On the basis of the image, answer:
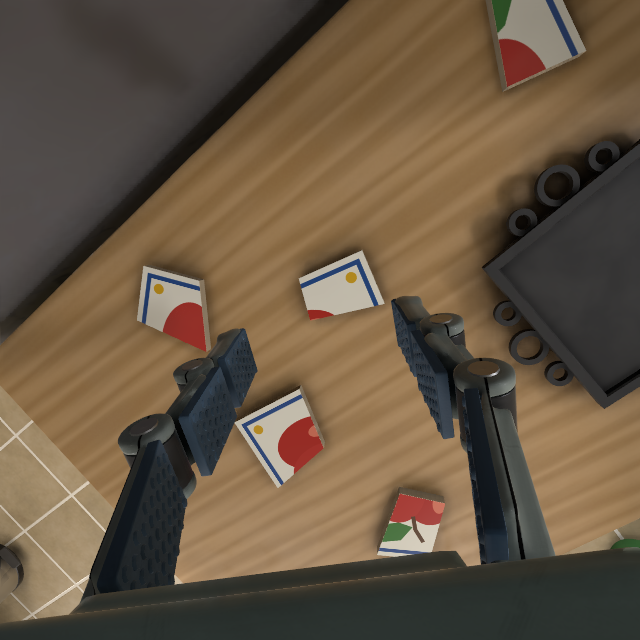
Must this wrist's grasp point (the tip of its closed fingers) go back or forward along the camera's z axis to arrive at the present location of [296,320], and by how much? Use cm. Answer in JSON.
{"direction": "forward", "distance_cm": 14.2}

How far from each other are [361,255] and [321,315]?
5.5 centimetres

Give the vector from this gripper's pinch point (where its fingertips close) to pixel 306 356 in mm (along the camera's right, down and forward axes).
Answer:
(-12, 15, 148)

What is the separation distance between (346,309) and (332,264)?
0.036 meters

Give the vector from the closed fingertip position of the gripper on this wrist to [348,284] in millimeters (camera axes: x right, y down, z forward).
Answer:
(21, -42, 120)

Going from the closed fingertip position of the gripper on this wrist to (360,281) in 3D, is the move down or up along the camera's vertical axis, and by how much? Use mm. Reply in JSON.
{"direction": "up", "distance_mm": 44}

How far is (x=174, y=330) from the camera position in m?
0.317

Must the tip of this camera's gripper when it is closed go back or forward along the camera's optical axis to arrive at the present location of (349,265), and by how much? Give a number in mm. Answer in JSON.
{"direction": "forward", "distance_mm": 117}

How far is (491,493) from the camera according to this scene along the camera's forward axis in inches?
2.74

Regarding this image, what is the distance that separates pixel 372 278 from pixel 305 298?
0.175 feet

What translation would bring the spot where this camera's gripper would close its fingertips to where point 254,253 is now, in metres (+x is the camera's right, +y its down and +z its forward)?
(-0.052, -0.067, 0.133)

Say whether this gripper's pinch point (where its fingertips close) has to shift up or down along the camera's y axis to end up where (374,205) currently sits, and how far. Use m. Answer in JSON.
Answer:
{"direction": "up", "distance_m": 0.099}

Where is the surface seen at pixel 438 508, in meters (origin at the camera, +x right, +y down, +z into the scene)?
(0.100, 0.159, 0.323)

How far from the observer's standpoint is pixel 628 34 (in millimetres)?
240

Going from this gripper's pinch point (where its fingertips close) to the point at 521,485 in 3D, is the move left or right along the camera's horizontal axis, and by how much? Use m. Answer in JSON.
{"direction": "right", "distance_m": 0.040}

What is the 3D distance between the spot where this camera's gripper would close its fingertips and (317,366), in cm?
15.0

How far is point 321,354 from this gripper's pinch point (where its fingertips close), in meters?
0.146

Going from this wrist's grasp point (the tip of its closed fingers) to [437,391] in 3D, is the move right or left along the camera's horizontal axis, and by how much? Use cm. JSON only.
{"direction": "right", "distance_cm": 3.4}

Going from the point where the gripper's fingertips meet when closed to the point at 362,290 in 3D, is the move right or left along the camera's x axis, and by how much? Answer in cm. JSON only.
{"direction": "right", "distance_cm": 3.2}

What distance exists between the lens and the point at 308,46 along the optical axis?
0.265m
